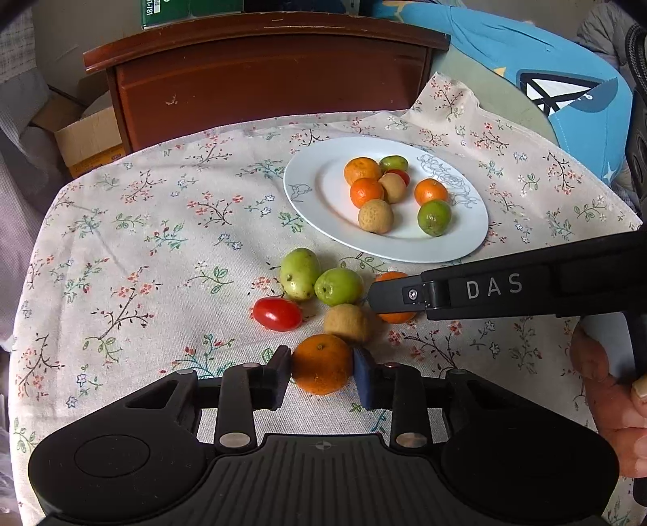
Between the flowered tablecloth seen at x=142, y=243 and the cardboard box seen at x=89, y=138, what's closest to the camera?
The flowered tablecloth is nearer.
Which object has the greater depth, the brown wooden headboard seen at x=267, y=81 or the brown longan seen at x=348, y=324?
The brown wooden headboard is farther.
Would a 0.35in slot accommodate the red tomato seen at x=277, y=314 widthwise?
no
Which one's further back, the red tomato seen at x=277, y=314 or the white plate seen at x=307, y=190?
The white plate is the farther one.
